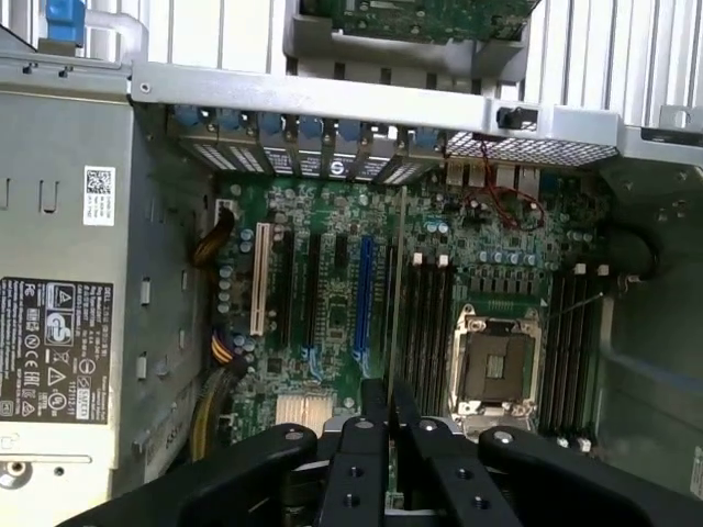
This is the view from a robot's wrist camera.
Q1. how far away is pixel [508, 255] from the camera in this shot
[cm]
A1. 35.5

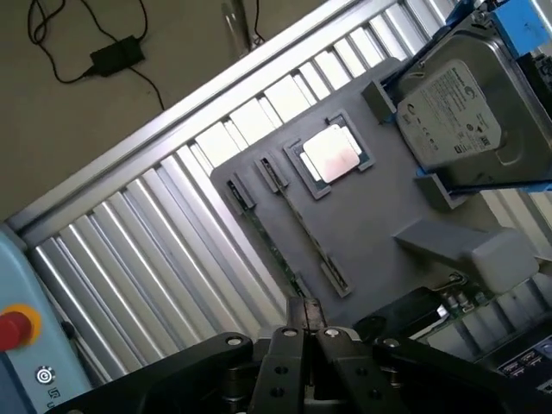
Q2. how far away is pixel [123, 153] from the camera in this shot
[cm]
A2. 32.3

